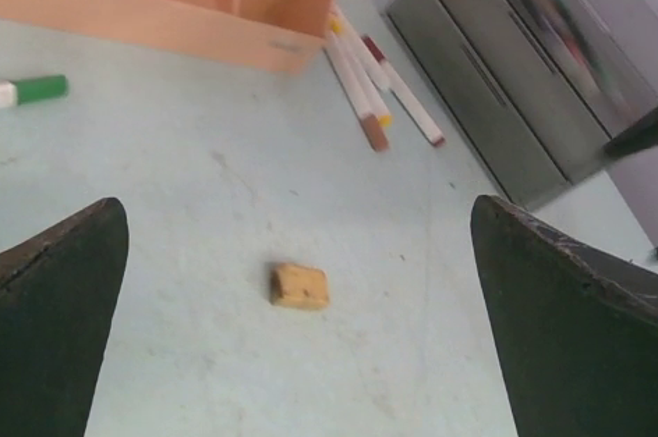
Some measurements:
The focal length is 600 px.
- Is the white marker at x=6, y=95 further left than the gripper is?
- yes
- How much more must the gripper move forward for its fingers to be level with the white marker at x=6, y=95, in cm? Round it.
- 12 cm forward.
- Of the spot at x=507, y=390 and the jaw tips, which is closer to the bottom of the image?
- The spot at x=507, y=390.
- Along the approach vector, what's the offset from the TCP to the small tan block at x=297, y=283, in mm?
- 70 mm forward.
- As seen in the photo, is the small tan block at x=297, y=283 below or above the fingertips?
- Below.
